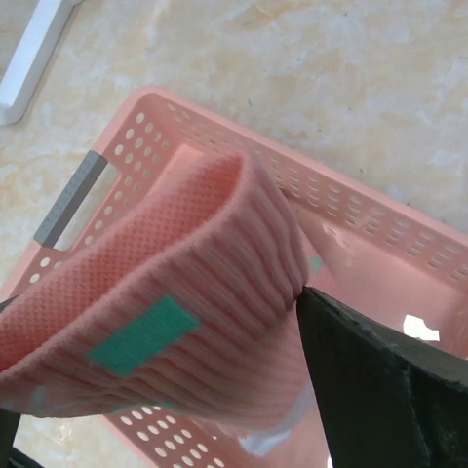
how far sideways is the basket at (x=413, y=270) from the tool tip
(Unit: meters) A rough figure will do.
right 0.17 m
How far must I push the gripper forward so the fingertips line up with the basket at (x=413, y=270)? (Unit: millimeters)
94 mm
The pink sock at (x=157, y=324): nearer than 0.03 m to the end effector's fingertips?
no
